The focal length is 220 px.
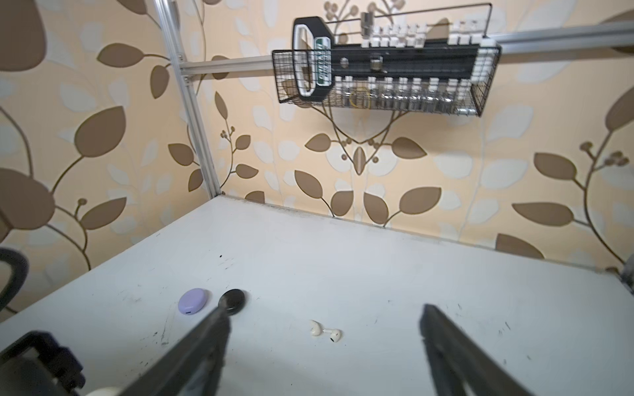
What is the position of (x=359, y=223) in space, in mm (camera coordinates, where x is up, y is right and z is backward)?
(-89, 105, -681)

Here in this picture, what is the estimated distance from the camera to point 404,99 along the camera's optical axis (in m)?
0.374

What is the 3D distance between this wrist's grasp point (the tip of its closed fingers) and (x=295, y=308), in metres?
0.372

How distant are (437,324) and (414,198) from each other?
1.817 feet

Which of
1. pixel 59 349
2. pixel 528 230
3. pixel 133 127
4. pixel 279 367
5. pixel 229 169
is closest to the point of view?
pixel 59 349

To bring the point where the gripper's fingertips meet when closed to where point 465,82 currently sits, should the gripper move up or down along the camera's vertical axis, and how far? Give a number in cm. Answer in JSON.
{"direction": "up", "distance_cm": 20.2}

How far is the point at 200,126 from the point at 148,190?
0.867ft

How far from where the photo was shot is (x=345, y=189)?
67.3cm

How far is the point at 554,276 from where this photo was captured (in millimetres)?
462

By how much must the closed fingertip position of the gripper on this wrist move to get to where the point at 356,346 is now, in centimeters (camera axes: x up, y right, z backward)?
(-18.4, 5.2, -26.8)

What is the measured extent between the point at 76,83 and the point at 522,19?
95.1cm

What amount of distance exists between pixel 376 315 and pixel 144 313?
0.447 m

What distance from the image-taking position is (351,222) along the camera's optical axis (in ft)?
2.177

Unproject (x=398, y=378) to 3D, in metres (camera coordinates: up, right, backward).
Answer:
(-0.252, 0.105, -0.321)

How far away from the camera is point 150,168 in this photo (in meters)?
0.696

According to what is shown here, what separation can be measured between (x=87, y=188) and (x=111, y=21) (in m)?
0.407

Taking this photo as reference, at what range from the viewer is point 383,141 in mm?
574

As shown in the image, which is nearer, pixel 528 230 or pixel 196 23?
pixel 528 230

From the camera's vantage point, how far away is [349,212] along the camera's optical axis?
0.698 m

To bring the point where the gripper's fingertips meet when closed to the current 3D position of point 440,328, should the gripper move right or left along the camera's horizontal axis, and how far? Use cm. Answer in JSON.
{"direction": "right", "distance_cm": 4.3}

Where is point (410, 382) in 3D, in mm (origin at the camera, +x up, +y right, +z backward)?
(-253, 121, -316)

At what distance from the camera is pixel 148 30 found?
646 millimetres

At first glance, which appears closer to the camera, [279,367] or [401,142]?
[279,367]

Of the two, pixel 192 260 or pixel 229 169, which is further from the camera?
pixel 229 169

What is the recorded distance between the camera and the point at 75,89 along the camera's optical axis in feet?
1.737

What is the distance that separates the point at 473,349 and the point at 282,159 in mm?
693

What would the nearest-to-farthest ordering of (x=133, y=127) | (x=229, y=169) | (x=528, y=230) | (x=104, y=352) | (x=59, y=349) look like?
(x=59, y=349), (x=104, y=352), (x=528, y=230), (x=133, y=127), (x=229, y=169)
